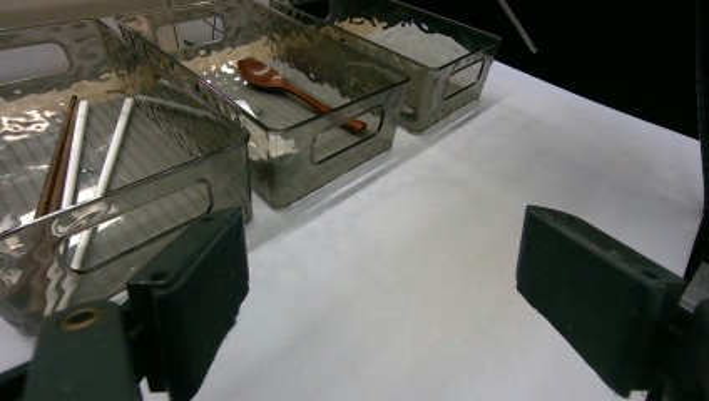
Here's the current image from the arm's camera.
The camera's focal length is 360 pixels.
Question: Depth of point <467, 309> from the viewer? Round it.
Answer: Approx. 25 cm.

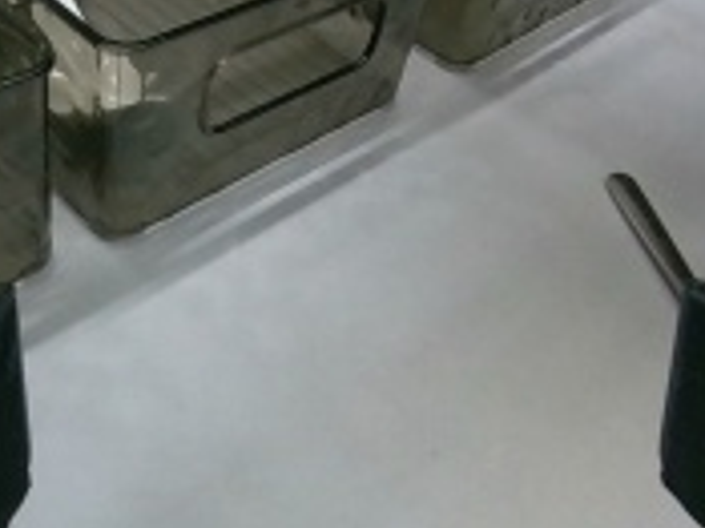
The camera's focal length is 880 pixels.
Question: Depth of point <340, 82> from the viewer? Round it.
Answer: Approx. 32 cm.

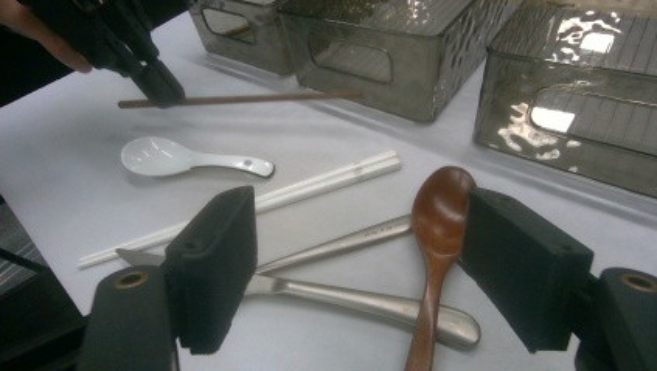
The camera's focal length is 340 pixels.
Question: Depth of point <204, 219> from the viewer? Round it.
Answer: Approx. 8 cm.

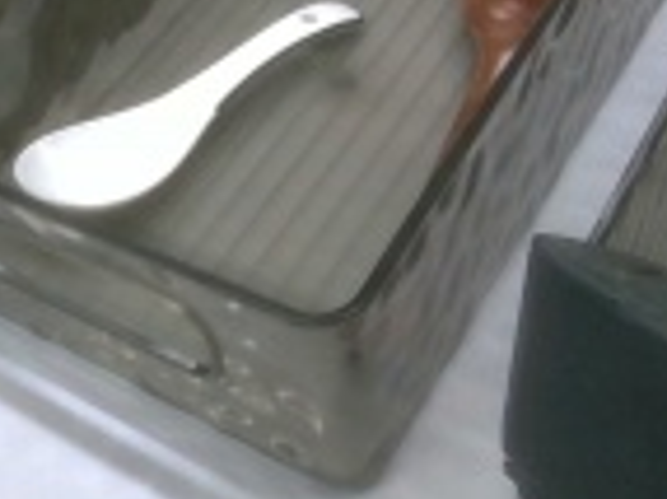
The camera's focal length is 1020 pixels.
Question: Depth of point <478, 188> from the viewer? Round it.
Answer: Approx. 24 cm.

